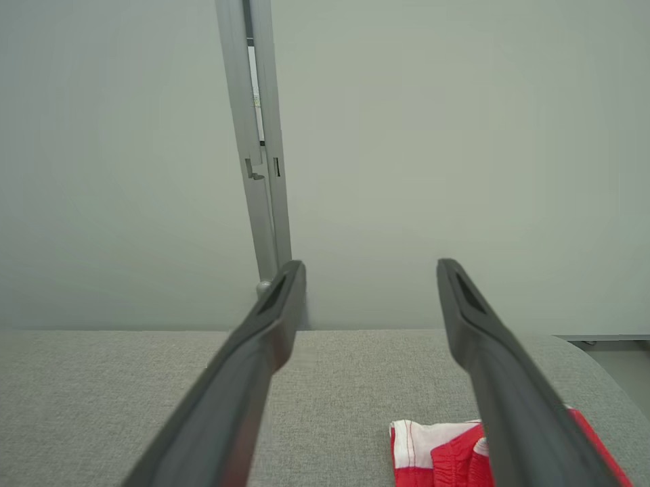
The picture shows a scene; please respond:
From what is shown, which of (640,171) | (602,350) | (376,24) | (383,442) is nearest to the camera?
(383,442)

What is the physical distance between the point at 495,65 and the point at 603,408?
435 mm

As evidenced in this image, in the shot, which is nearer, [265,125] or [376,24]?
[376,24]

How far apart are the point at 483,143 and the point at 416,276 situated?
278 mm

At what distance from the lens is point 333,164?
21.35 inches

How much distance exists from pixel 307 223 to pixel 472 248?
31.2 cm

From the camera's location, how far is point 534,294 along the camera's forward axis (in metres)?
0.66

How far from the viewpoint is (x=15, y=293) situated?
28.57 inches

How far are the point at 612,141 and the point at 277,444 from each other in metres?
0.64

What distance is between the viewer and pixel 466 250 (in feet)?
2.00

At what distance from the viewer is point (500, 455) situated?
2.33 inches

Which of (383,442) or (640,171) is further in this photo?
(640,171)

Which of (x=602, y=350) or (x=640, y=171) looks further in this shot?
(x=602, y=350)

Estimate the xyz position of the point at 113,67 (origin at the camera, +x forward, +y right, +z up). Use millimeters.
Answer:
(492, -300, 251)

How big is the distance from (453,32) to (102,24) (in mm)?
472

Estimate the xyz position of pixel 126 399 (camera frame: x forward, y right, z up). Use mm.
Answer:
(317, -180, -143)

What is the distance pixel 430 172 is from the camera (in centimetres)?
53.1

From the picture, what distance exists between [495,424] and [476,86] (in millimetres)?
501

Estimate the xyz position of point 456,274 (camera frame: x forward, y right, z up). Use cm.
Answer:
(9.7, 4.0, -1.0)

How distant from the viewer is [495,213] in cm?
56.2

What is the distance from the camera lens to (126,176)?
1.896ft

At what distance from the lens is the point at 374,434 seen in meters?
0.28

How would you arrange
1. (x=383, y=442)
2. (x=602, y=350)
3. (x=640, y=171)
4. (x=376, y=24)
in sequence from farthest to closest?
(x=602, y=350), (x=640, y=171), (x=376, y=24), (x=383, y=442)
